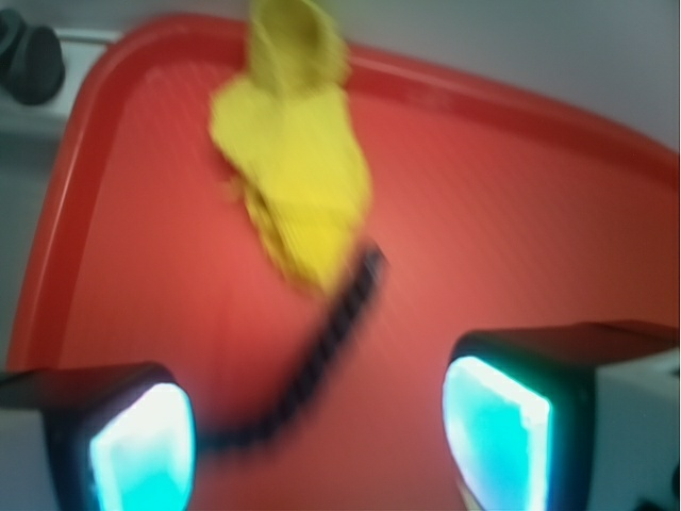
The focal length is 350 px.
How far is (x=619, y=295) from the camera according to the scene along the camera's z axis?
0.678 feet

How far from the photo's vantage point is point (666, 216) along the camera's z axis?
21.6 centimetres

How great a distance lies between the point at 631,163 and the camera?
21.4 cm

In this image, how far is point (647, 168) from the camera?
0.705 feet

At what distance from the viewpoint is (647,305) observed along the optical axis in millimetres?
208

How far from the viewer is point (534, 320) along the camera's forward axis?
199 millimetres

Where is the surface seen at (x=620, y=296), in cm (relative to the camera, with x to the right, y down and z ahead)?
(18.7, 2.3, 20.7)

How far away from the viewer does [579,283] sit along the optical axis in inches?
8.06

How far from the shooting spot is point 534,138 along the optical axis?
21.0cm

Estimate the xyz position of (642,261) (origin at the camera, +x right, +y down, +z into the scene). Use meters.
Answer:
(0.207, 0.000, 0.211)

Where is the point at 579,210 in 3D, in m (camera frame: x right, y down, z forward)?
(0.160, -0.031, 0.210)

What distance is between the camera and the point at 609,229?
0.210m
